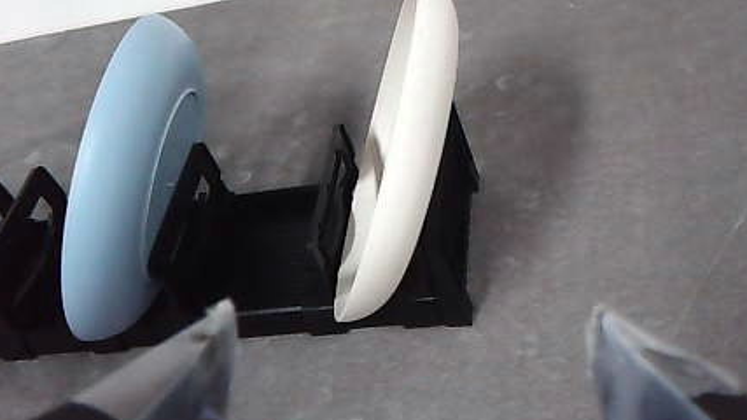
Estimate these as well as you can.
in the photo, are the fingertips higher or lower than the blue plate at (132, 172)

The fingertips are lower in the photo.

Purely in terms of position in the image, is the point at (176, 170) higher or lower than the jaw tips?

In the image, the point at (176, 170) appears higher than the jaw tips.

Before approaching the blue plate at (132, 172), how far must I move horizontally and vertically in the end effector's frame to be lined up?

Move 14.5 centimetres to the left and 7.1 centimetres down.

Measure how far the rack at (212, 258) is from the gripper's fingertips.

Distance is 43.4 centimetres.

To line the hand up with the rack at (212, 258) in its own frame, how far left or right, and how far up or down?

To center the rack at (212, 258) on the tool axis, the gripper moves 13.9 centimetres to the left and 17.6 centimetres down.

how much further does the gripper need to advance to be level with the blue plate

Still 26.4 centimetres.

